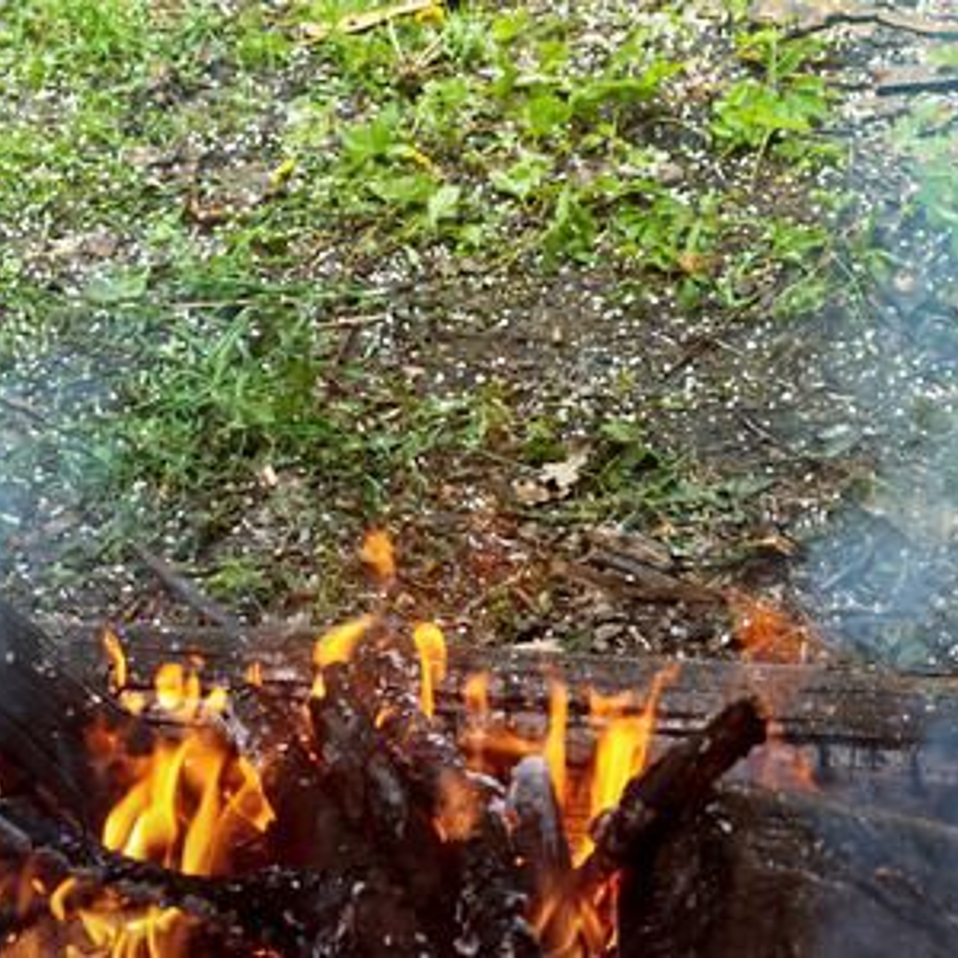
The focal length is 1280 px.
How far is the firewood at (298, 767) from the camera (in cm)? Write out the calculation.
Opposite edges: (248, 685), (327, 869)
Actual span ~ 36.8 cm
Span in the image = sqrt((327 - 248)**2 + (869 - 685)**2) = 200 px
Depth = focal length * actual span / span in the image = 1280 * 36.8 / 200 = 235.5 cm
